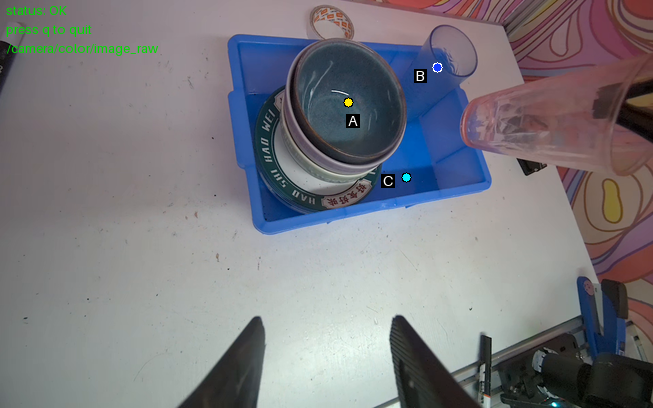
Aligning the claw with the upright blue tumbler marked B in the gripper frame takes 15.9 cm right and 9.9 cm up.
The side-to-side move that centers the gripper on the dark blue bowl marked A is 3.3 cm right.
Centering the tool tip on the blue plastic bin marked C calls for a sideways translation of 15.1 cm right.
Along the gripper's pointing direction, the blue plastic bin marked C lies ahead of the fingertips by 33.9 cm.
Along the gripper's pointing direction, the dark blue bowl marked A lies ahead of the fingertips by 29.0 cm.
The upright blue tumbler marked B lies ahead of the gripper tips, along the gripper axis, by 30.5 cm.
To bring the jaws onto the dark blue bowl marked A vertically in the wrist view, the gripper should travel 5.7 cm up.
